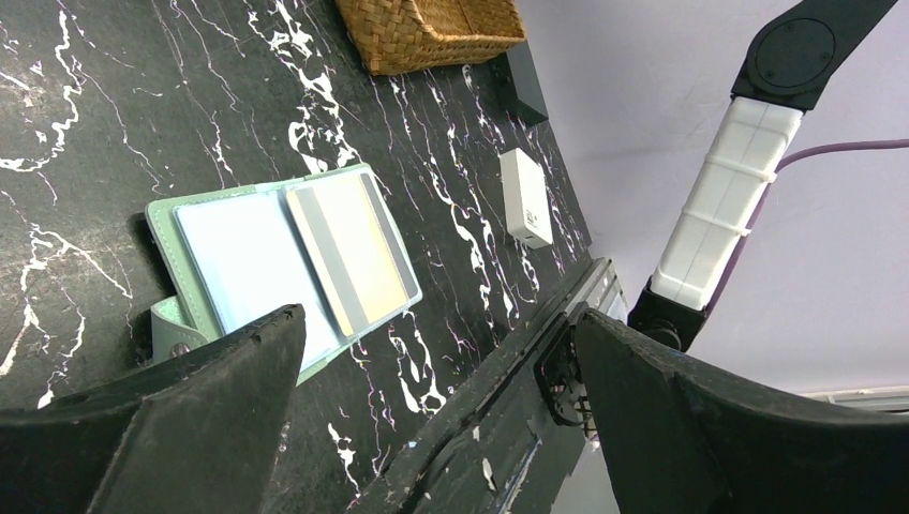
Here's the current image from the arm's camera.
**Side offset from my fingertips to the striped credit card at [347, 252]?**
The arm's lateral step to align the jaws with the striped credit card at [347, 252] is 0.05 metres to the left.

**Does the TCP fall short of the striped credit card at [347, 252] after 0.2 metres along its heading?**
no

